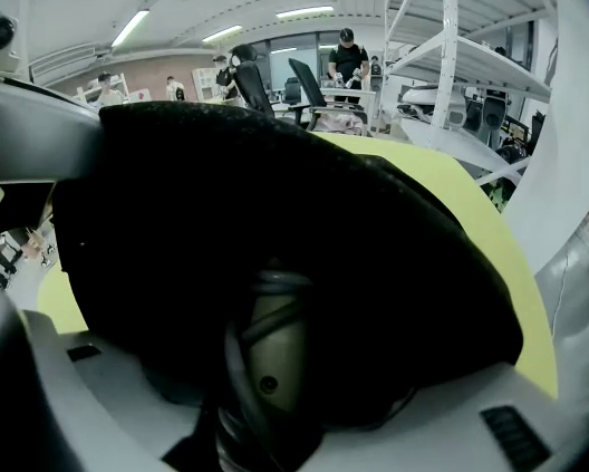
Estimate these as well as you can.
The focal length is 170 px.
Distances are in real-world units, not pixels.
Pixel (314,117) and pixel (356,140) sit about 819 millimeters from each other.
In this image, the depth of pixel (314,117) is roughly 956 millimeters.
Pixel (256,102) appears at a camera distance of 1144 millimeters.
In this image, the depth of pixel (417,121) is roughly 818 millimeters.
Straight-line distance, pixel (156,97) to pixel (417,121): 5276 millimeters.
